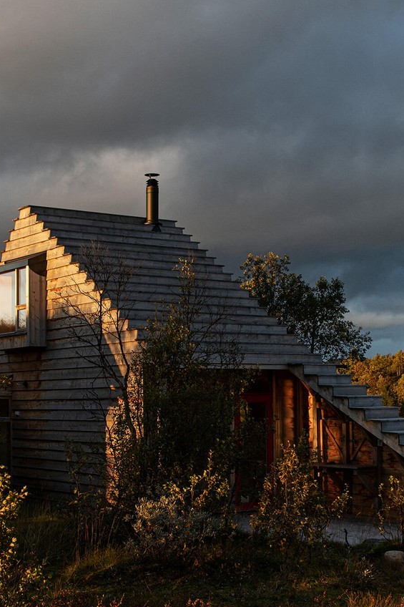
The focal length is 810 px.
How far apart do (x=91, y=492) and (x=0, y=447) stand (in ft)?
22.0

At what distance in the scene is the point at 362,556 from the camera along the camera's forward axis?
11409mm

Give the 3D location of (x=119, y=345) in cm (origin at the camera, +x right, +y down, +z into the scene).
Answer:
(-160, 82, 1553)

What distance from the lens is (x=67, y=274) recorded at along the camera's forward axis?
1738cm

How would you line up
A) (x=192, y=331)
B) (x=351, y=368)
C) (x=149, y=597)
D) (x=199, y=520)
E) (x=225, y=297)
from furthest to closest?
(x=351, y=368) > (x=225, y=297) > (x=192, y=331) > (x=199, y=520) > (x=149, y=597)

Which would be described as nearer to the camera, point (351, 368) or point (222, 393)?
point (222, 393)

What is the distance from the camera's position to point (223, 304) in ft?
57.1

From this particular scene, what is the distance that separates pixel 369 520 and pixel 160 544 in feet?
19.9

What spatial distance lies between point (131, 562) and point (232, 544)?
1700mm

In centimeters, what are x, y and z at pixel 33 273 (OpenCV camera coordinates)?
(-379, -65, 1814)

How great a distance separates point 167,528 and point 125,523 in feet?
4.11

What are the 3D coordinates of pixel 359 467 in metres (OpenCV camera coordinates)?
(3.21, 3.36, 16.48)

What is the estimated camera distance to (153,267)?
18188 millimetres

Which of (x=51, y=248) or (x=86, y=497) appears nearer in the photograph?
(x=86, y=497)

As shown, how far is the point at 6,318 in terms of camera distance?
18876mm

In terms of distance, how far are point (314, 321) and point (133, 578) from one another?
20.7 m

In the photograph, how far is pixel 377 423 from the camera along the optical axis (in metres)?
15.2

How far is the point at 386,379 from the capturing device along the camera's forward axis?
47.3 metres

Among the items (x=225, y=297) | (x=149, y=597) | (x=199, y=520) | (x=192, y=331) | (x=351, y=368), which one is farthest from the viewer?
(x=351, y=368)

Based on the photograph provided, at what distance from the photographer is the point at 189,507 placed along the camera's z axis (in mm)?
11650

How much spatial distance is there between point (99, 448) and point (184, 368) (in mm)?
3846

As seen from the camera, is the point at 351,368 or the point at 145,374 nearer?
the point at 145,374

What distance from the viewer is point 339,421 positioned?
17457 mm
